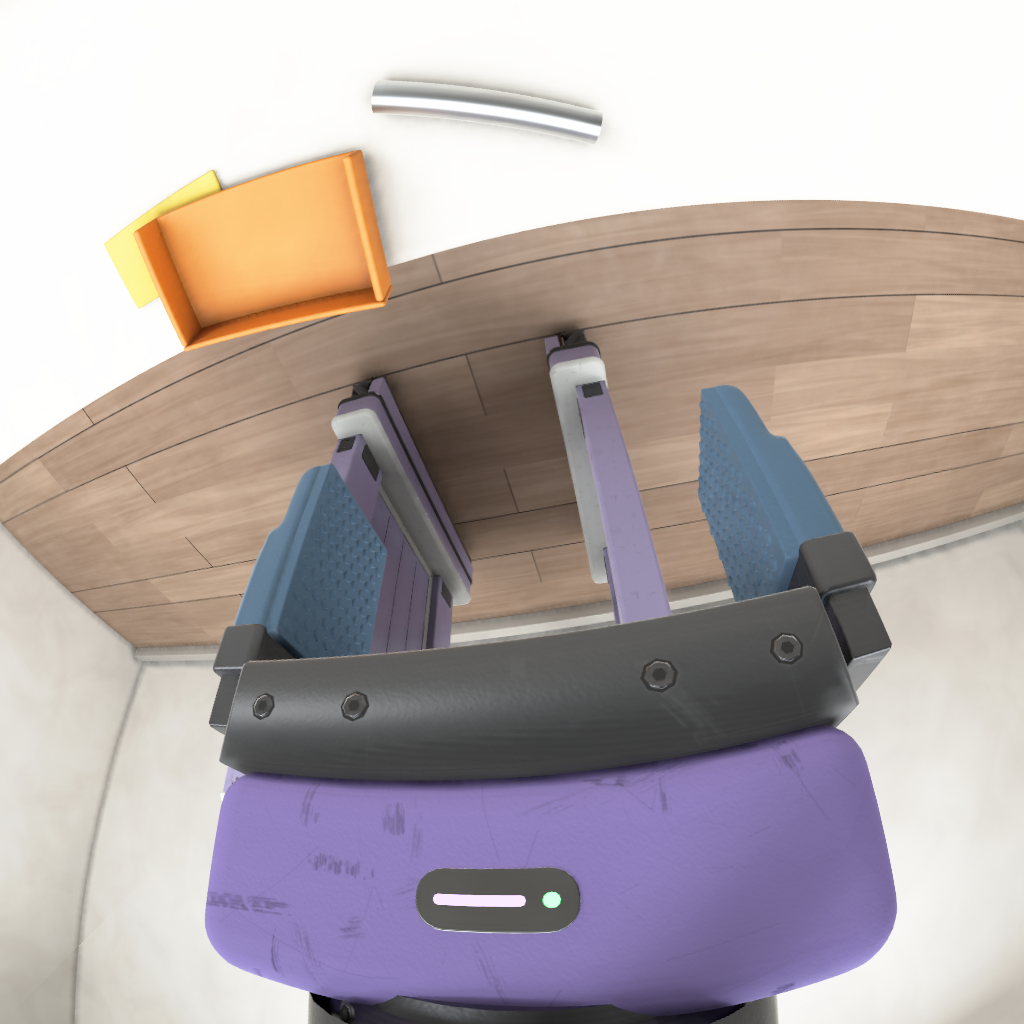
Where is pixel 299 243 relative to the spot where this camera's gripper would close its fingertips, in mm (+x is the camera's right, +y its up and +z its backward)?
(-133, 155, -121)

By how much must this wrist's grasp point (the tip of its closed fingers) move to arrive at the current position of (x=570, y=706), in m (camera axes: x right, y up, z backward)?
(0.004, -0.034, 0.071)

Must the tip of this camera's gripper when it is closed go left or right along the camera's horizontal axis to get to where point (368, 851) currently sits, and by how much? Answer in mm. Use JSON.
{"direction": "left", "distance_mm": 21}

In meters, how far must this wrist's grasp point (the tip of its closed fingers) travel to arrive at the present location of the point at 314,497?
0.054

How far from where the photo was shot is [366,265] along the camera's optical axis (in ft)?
0.883

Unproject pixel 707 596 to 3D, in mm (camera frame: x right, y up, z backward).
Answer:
(724, -313, -1720)

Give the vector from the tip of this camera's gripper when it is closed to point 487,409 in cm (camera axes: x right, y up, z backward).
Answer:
(-6.4, 24.4, -107.3)

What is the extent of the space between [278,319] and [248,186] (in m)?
0.089

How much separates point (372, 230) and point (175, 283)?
0.476ft

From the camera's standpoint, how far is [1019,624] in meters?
1.239

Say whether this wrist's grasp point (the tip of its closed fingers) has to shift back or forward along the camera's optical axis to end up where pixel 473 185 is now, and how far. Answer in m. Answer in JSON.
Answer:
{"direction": "forward", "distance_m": 0.109}

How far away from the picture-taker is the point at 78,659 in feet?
5.896

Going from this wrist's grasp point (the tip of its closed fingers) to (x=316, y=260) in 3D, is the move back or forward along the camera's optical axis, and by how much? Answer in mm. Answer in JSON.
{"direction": "forward", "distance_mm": 132}

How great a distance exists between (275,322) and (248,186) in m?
0.090

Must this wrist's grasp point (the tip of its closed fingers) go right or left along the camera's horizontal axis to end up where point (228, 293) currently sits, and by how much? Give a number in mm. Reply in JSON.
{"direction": "left", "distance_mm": 192}

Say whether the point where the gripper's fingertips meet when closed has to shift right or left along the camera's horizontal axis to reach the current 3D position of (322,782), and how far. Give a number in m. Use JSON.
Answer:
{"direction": "left", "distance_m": 0.030}

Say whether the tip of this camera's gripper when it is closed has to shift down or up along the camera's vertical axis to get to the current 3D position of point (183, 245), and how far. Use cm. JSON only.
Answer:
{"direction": "up", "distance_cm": 16.4}

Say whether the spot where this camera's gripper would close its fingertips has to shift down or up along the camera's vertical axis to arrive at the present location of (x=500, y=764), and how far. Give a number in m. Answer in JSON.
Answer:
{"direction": "down", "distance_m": 0.040}

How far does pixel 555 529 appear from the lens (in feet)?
5.002

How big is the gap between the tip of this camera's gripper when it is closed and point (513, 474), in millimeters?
1232
